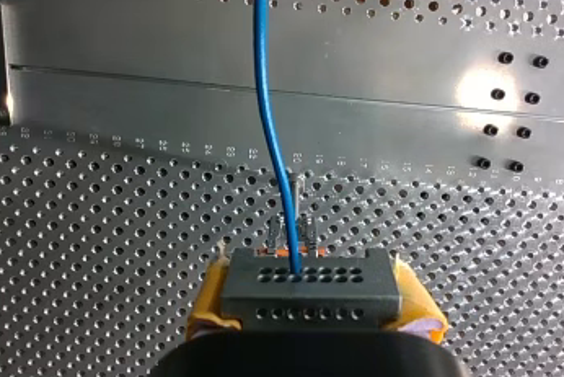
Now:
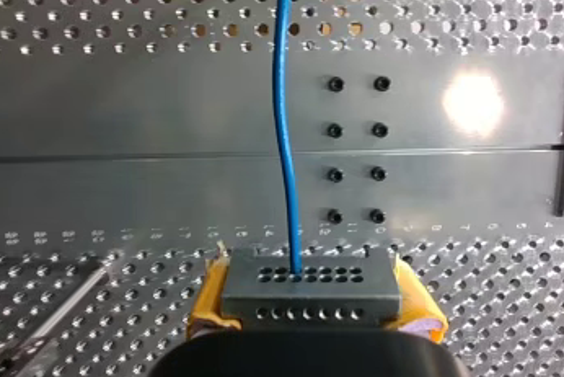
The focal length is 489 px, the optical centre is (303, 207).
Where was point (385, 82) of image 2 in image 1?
[544, 61]
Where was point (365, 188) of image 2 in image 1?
[512, 143]
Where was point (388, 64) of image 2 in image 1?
[548, 47]
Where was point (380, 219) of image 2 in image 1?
[519, 168]
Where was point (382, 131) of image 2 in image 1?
[535, 99]
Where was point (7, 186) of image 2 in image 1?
[238, 112]
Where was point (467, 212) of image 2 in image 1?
out of view
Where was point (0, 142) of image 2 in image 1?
[240, 77]
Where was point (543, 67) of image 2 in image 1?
out of view
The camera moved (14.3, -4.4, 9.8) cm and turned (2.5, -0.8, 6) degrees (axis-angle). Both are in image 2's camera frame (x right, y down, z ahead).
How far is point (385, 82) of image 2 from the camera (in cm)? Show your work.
Same point in image 1: (544, 61)
Lens distortion: small
Without the rotation = (544, 61) rotated by (-2.5, 0.8, -6) degrees = (534, 59)
Disparity in x = 534 - 385 = 149 px
Pixels from centre = 534 - 303 = 231 px
Depth = (focal length * move right - pixels from centre * move ahead) / disparity = (489 * 14.3 - 231 * 9.8) / 149 = (6992.7 - 2263.8) / 149 = 4728.9 / 149 = 31.7 cm
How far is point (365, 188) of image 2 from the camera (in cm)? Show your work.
Same point in image 1: (512, 143)
Lens distortion: small
Without the rotation = (512, 143) rotated by (-2.5, 0.8, -6) degrees = (512, 142)
Disparity in x = 512 - 365 = 147 px
Pixels from centre = 512 - 303 = 209 px
Depth = (focal length * move right - pixels from centre * move ahead) / disparity = (489 * 14.3 - 209 * 9.8) / 147 = (6992.7 - 2048.2) / 147 = 4944.5 / 147 = 33.6 cm
